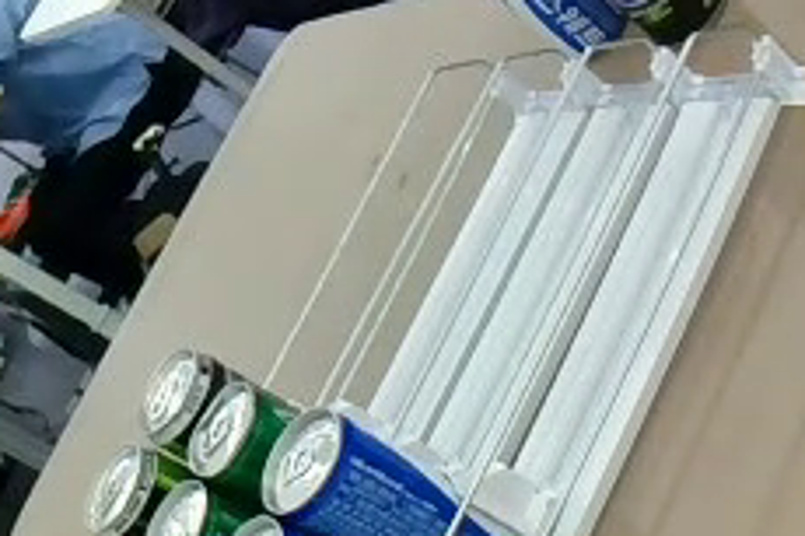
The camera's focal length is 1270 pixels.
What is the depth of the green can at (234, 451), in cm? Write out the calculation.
True size ≈ 5.1 cm
Edges: (218, 485), (265, 391)
Size in the image = sqrt((265 - 218)^2 + (485 - 391)^2) = 105 px
Distance = focal length * true size / size in the image = 1270 * 5.1 / 105 = 61.7 cm
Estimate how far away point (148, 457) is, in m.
0.676
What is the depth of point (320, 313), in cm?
90.9
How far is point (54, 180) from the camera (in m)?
2.898
